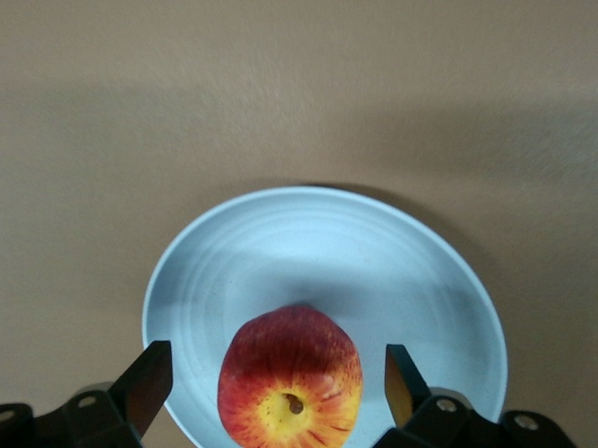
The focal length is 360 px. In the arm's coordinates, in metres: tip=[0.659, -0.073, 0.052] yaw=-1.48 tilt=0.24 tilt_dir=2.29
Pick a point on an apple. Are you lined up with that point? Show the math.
Apple: pixel (290, 379)
Going straight down, the gripper lands at: (279, 364)
Error right in the picture ~ 0.007 m
Error up in the picture ~ -0.001 m
Picture right, in the arm's axes = (cos(yaw), sin(yaw)) = (cos(-1.48), sin(-1.48)) = (0.091, -0.996)
Picture up, in the arm's axes = (-sin(yaw), cos(yaw)) = (0.996, 0.091)
Move = error right * picture right + error up * picture up = 0.007 * (0.091, -0.996) + (-0.001) * (0.996, 0.091) = (0.000, -0.007) m
Target = tip + move = (0.659, -0.073) + (0.000, -0.007) = (0.659, -0.080) m
Distance to move = sqrt(0.000**2 + (-0.007)**2) = 0.007 m
Lined up (within 0.02 m)? 0.007 < 0.02, so yes
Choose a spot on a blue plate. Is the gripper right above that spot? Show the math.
Blue plate: pixel (327, 253)
Going straight down, the gripper lands at: (279, 364)
Error right in the picture ~ 0.017 m
Error up in the picture ~ 0.040 m
Picture right, in the arm's axes = (cos(yaw), sin(yaw)) = (cos(-1.48), sin(-1.48)) = (0.091, -0.996)
Picture up, in the arm's axes = (-sin(yaw), cos(yaw)) = (0.996, 0.091)
Move = error right * picture right + error up * picture up = 0.017 * (0.091, -0.996) + 0.040 * (0.996, 0.091) = (0.041, -0.013) m
Target = tip + move = (0.659, -0.073) + (0.041, -0.013) = (0.700, -0.086) m
Distance to move = sqrt(0.041**2 + (-0.013)**2) = 0.043 m
Lined up (within 0.02 m)? 0.043 >= 0.02, so no
